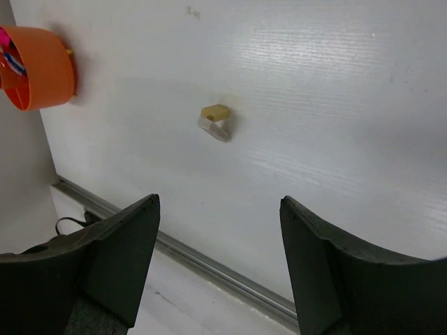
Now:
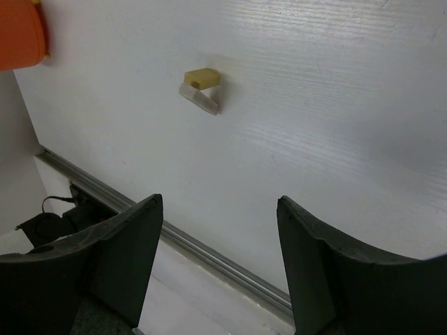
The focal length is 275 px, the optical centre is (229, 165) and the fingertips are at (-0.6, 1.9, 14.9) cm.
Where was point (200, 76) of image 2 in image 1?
[214, 110]
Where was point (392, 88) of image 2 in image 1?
[367, 118]
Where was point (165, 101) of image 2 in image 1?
[182, 132]
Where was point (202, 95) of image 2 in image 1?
[216, 126]
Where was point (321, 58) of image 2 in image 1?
[311, 95]
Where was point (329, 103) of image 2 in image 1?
[319, 130]
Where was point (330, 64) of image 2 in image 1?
[318, 100]
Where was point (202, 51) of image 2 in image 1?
[214, 92]
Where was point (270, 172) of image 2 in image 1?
[273, 190]
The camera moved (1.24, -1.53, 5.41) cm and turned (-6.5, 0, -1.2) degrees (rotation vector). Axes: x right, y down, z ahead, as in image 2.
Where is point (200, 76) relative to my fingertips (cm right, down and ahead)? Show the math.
Same point in image 1: (214, 110)
Lens distortion: small
Corrected for the turn = (214, 110) rotated by (6.5, 0, 1.2) degrees = (215, 76)
Disparity in x = 215 - 200 = 15 px
Pixels from centre = 215 - 229 = -14 px
Depth = (focal length · move right - pixels from centre · move ahead) / disparity = (275 · 1.24 - (-14) · 5.41) / 15 = (341 - (-75.74)) / 15 = 416.74 / 15 = 27.8 cm
Right of the camera = (x - centre x) · depth / focal length = (200 - 229) · 27.8 / 275 = -2.9 cm
Down from the camera = (y - centre y) · depth / focal length = (76 - 165) · 27.8 / 275 = -9.0 cm
Offset = (right, down, depth) - fingertips = (-2.9, -9.0, 27.8) - (-0.6, 1.9, 14.9) = (-2.3, -10.9, 12.9) cm
Would closing now pinch that exact spot? no
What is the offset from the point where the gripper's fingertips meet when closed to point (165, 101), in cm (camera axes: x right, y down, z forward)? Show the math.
Same point in image 1: (182, 132)
Lens distortion: small
Corrected for the turn = (182, 132) rotated by (6.5, 0, 1.2) degrees = (182, 99)
Disparity in x = 182 - 165 = 17 px
Pixels from centre = 182 - 229 = -47 px
Depth = (focal length · move right - pixels from centre · move ahead) / disparity = (275 · 1.24 - (-47) · 5.41) / 17 = (341 - (-254.27)) / 17 = 595.27 / 17 = 35.0 cm
Right of the camera = (x - centre x) · depth / focal length = (165 - 229) · 35.0 / 275 = -8.1 cm
Down from the camera = (y - centre y) · depth / focal length = (101 - 165) · 35.0 / 275 = -8.1 cm
Offset = (right, down, depth) - fingertips = (-8.1, -8.1, 35.0) - (-0.6, 1.9, 14.9) = (-7.5, -10.0, 20.1) cm
Would closing now pinch that exact spot? no
